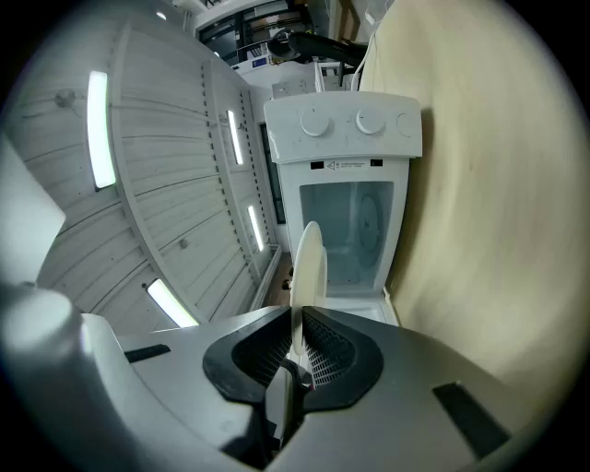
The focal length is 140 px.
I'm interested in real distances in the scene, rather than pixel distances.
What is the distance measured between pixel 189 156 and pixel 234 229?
5.499 ft

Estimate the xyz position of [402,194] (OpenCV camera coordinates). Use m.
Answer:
(0.197, -0.076, 0.216)

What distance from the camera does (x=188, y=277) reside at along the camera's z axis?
168.1 cm

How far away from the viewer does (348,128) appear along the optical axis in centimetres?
15.6

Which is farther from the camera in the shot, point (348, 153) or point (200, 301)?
point (200, 301)

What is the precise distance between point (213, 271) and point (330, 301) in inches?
96.89

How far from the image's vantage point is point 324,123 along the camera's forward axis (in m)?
0.155

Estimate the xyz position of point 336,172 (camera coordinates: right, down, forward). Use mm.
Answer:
(66, -105, 214)

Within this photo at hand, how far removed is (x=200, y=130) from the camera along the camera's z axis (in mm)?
1801

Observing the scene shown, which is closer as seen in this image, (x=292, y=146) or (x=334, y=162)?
(x=292, y=146)

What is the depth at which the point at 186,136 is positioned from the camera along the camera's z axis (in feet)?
5.115

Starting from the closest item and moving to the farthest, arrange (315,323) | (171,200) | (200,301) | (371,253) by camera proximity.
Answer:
(315,323) → (371,253) → (171,200) → (200,301)

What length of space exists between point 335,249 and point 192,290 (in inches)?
86.27

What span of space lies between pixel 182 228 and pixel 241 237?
1412 millimetres

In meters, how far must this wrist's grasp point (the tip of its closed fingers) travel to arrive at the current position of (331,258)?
0.422

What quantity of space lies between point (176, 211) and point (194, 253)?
26.16 inches

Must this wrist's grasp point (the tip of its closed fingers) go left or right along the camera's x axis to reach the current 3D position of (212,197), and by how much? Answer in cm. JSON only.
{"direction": "left", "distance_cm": 152.0}

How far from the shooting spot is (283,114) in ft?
0.498

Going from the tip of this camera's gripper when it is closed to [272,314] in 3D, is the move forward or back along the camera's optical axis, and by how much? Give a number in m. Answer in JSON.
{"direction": "back", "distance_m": 0.020}

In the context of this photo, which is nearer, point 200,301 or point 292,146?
point 292,146

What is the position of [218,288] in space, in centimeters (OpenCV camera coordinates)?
(-141.8, 95.4, 227.2)

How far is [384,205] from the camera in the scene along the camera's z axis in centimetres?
25.9

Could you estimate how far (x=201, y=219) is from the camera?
2.009 meters

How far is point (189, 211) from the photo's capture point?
1.776 meters

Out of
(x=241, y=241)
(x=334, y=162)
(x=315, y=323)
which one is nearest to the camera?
(x=315, y=323)

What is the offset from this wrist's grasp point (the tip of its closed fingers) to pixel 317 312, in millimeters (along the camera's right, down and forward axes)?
(22, 3, -13)

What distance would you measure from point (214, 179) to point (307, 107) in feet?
9.185
